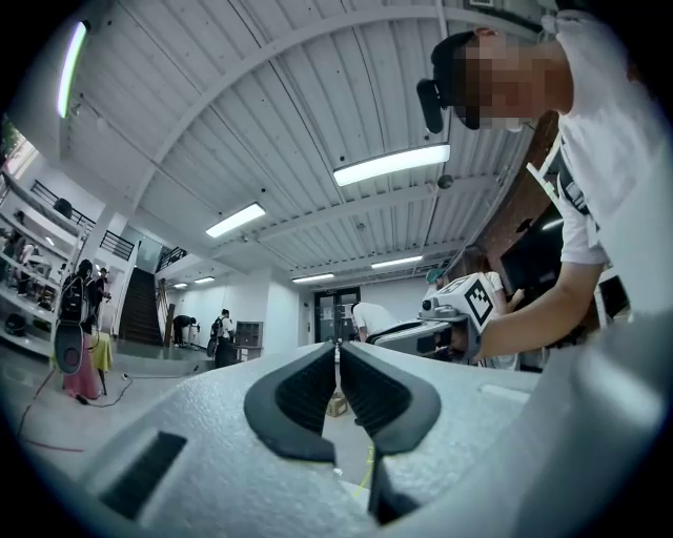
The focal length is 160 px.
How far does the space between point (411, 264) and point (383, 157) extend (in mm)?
3473

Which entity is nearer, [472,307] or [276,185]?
[472,307]

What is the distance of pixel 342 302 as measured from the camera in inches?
179.53

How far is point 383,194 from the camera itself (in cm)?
224.5

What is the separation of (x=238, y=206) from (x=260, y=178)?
732 millimetres

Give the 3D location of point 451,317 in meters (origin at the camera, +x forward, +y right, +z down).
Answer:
(0.179, 0.154, 0.069)

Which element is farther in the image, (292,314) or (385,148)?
(292,314)

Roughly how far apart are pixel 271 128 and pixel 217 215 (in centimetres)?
184.5

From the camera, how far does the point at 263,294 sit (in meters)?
3.812

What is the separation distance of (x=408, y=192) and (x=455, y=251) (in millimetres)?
2979

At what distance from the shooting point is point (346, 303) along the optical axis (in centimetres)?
452.2

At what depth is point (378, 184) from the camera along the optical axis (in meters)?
2.114

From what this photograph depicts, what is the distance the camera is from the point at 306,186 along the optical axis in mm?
2091

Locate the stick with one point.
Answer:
[364,482]

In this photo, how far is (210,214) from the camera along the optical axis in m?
2.329

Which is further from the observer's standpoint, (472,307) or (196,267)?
(196,267)

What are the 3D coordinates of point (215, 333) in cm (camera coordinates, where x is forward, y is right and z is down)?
(286.0, -268.1, 148.9)

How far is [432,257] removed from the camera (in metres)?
4.149
